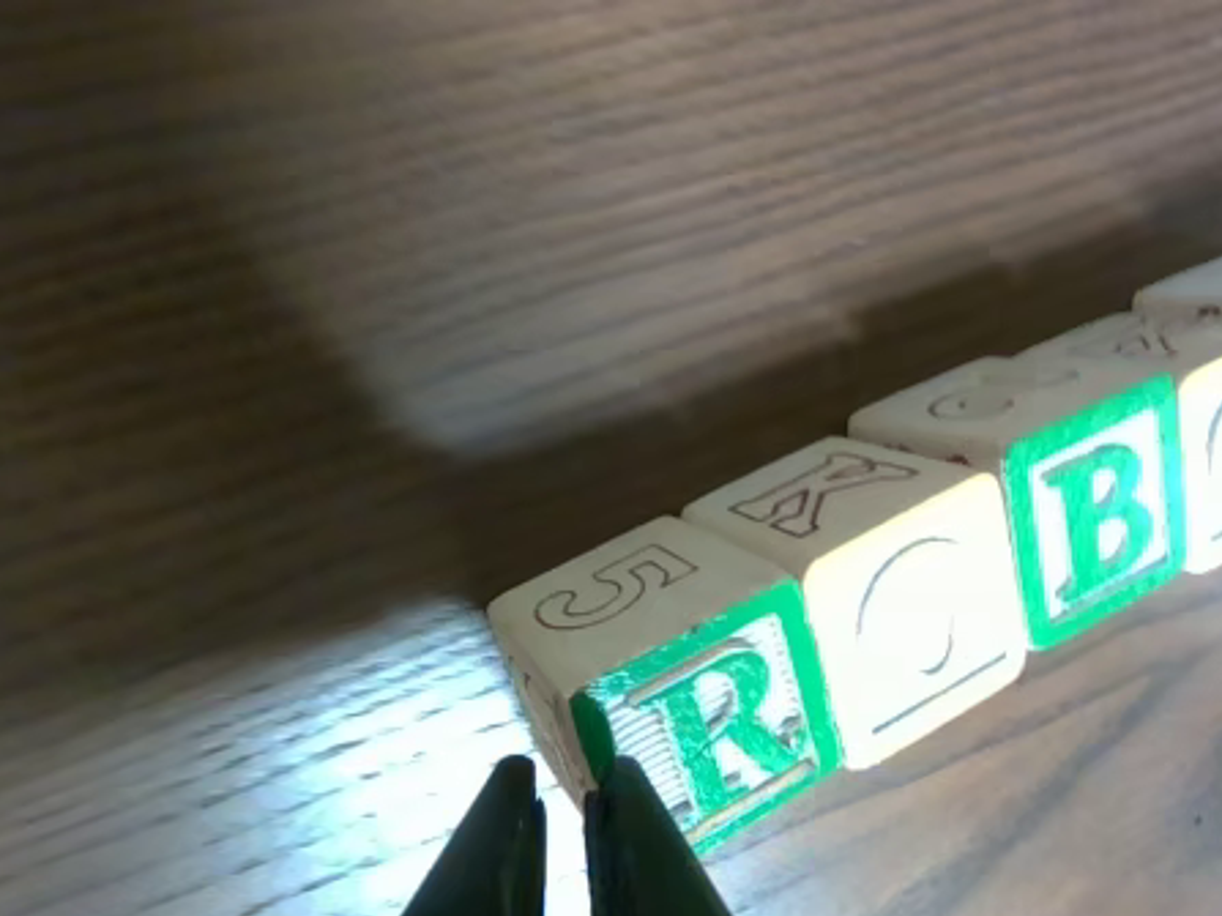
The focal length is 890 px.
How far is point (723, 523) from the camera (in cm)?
11.6
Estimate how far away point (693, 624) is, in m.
0.096
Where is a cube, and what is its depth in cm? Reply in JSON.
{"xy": [1059, 422], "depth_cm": 11.1}
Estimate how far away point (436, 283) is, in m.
0.107
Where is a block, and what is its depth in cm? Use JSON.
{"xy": [876, 520], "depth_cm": 10.4}
